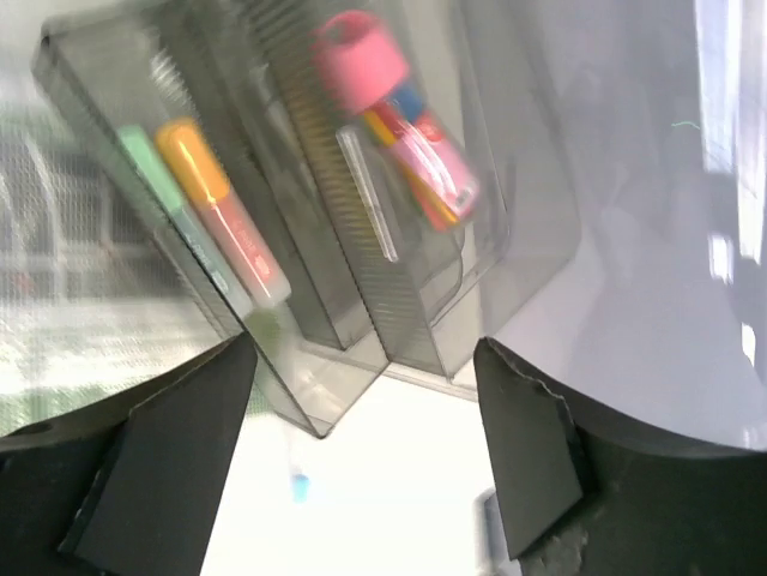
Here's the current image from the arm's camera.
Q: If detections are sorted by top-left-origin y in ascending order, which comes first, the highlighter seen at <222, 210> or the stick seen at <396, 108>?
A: the stick
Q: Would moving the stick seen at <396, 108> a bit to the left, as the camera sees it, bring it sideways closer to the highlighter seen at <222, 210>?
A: yes
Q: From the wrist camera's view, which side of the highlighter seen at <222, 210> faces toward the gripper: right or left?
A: right
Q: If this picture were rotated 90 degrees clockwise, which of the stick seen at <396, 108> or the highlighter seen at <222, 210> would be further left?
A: the highlighter
